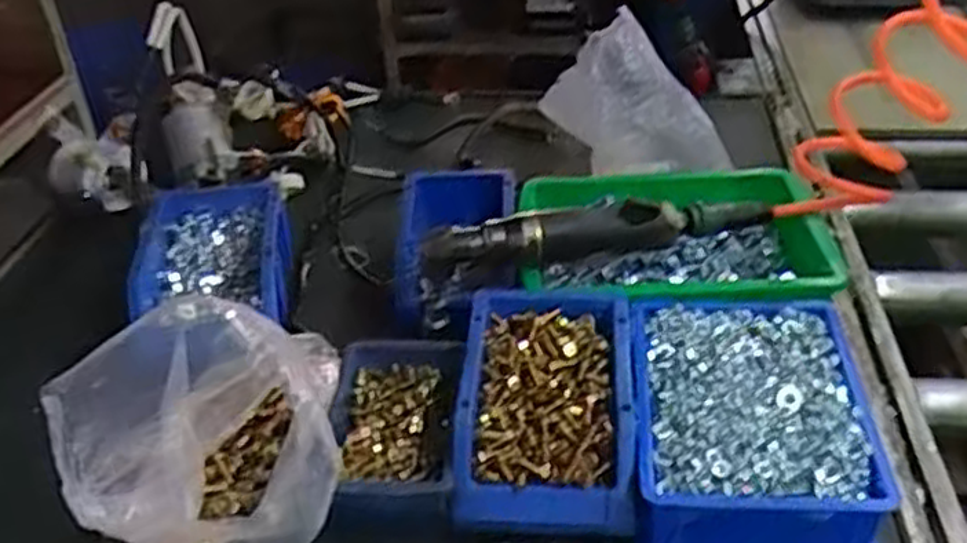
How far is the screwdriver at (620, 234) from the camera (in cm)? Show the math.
Opposite edges: (421, 253), (772, 207)
Physical span across the view ≈ 28.3 cm
Apparent span = √((772 − 421)² + (253 − 207)²) = 354 px
Focal length ≈ 920 px
Distance = focal length × physical span ÷ apparent span = 920 × 28.3 ÷ 354 = 73.5 cm
